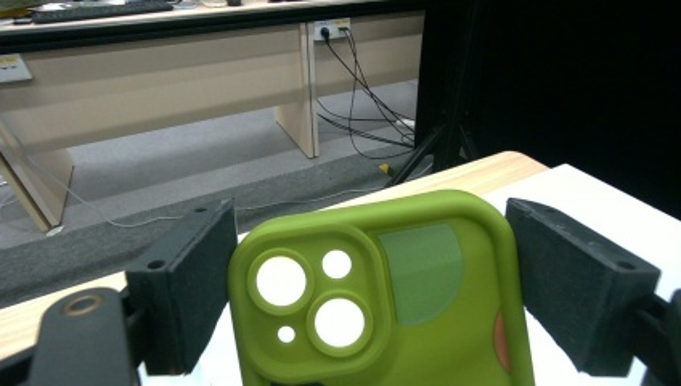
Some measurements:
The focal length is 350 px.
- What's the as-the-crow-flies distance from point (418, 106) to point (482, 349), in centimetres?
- Estimated: 141.7 cm.
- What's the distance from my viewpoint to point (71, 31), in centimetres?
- I'd say 79.4 cm.
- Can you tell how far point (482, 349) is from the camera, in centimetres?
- Roughly 8.3 cm.
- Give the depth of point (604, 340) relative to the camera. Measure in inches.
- Looks like 2.5 in.
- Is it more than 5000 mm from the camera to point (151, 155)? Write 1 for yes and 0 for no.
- 0
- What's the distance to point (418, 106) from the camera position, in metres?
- Somewhere near 1.415 m.
